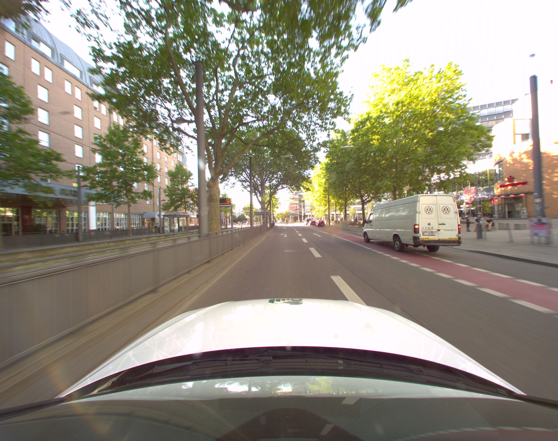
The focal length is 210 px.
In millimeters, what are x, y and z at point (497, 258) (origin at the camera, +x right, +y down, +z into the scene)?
(8388, 1530, 8175)

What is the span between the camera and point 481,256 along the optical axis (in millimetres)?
8551

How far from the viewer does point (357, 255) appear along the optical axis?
29.5ft

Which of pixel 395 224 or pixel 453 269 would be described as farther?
pixel 395 224

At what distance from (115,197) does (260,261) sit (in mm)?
22263

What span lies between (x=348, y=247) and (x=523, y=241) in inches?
357

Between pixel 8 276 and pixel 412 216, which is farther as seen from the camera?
pixel 412 216

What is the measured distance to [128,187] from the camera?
22904 mm

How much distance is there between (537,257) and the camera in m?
7.68

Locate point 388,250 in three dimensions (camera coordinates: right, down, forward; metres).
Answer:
(5.28, 1.54, 10.41)

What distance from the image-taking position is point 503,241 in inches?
449

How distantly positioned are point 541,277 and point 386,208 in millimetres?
6488

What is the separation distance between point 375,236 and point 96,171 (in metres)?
25.4

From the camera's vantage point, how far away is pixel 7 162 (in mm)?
22015

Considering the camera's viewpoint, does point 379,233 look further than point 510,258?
Yes

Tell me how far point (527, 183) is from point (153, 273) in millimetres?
46323

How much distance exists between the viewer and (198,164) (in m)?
6.94

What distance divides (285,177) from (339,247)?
82.3 feet

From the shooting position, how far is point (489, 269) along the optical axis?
255 inches

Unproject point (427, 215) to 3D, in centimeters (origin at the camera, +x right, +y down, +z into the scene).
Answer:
(579, -17, 837)

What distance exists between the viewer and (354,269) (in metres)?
6.50

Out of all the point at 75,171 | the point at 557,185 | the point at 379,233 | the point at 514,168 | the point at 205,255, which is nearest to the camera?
the point at 205,255

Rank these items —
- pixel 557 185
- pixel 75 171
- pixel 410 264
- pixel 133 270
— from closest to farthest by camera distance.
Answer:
1. pixel 133 270
2. pixel 410 264
3. pixel 75 171
4. pixel 557 185
